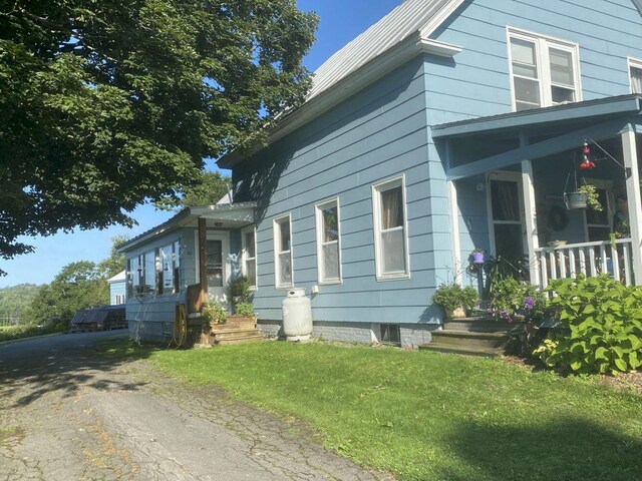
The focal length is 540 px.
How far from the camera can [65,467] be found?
15.1 feet

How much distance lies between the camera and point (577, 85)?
35.2 ft

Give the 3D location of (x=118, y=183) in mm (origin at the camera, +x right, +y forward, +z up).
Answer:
(-3663, 9781, 1027)

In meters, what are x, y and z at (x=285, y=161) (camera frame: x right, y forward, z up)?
(-0.89, 13.48, 1.97)

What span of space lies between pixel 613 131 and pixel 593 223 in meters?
4.24

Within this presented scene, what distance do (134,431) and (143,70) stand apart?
5.85m

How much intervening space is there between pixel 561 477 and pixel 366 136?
7.59m

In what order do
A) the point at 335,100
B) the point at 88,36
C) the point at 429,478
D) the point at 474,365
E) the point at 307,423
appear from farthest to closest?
1. the point at 335,100
2. the point at 88,36
3. the point at 474,365
4. the point at 307,423
5. the point at 429,478

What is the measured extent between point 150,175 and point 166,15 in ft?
8.97

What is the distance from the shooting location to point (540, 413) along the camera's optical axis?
16.7 ft

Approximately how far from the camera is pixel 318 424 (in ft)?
17.7

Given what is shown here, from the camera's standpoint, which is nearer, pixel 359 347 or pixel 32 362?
pixel 359 347

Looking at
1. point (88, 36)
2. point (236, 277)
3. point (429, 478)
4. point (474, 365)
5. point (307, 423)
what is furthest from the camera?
point (236, 277)

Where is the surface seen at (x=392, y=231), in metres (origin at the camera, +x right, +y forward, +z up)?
(1.29, 9.70, 0.15)

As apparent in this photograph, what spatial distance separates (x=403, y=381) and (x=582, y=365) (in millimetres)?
2020

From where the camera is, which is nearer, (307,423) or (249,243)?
(307,423)

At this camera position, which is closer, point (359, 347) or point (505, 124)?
point (505, 124)

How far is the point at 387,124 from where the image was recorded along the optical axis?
980 centimetres

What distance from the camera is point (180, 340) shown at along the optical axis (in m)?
13.6

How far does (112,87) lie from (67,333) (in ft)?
94.4

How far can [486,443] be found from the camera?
14.7ft

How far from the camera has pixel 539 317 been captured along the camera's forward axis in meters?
6.86

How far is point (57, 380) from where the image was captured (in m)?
8.92
